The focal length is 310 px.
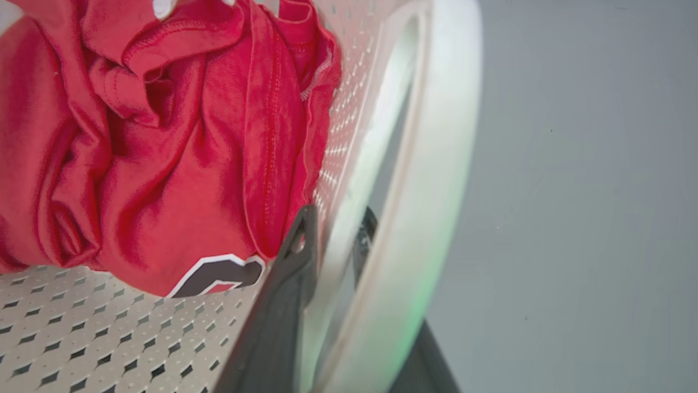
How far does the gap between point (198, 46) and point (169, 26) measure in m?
0.02

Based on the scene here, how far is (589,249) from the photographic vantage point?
287mm

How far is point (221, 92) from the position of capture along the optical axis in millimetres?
150

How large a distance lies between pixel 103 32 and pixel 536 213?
13.02 inches

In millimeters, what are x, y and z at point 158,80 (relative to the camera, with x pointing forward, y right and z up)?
(148, -95, 58)

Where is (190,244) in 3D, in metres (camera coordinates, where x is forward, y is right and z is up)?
(0.144, -0.076, -0.023)

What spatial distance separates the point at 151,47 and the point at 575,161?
1.087 feet

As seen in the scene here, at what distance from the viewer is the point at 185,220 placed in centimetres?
14.3

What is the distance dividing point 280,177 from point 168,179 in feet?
0.18

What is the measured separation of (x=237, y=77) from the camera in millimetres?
152

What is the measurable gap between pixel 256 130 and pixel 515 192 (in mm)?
232

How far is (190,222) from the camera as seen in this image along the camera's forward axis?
143 millimetres

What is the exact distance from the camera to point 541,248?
11.10 inches

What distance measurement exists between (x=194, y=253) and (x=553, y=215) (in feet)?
0.95

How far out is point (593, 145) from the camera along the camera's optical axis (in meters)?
0.29

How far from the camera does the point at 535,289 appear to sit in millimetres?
281

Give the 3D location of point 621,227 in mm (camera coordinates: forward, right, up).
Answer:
(290, 246, -28)

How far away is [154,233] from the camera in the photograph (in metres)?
0.14
